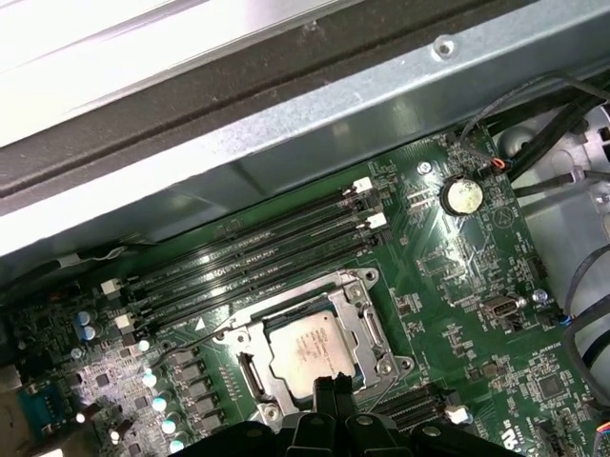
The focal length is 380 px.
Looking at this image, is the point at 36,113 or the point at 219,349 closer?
the point at 219,349

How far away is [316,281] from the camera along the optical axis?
218 millimetres

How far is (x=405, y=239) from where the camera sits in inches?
8.62

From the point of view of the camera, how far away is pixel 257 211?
218 mm

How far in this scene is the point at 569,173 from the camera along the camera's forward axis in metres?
0.231

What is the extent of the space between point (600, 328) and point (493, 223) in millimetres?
97

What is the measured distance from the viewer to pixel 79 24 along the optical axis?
0.792 ft

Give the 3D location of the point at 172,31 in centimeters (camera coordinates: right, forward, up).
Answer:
(-8.5, 24.2, 13.1)

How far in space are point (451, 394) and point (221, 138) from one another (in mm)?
192

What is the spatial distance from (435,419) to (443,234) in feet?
0.348

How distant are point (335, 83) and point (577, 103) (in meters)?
0.222

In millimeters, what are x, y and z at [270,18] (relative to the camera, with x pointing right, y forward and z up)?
(-21, 241, 139)

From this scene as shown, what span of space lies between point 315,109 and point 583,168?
24.0 centimetres

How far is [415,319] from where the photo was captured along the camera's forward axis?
0.219 m

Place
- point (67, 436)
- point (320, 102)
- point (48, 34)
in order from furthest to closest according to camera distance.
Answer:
1. point (48, 34)
2. point (67, 436)
3. point (320, 102)

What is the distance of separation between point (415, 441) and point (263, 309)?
12.7 centimetres

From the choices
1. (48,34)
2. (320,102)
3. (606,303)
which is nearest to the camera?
(320,102)

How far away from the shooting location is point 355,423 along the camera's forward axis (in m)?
0.112

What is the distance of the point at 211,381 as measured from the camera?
220mm

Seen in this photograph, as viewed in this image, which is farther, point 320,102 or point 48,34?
point 48,34

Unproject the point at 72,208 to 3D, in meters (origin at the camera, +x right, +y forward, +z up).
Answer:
(-0.044, 0.071, 0.005)

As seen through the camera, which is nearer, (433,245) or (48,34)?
(433,245)

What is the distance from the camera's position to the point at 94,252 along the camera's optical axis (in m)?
0.188
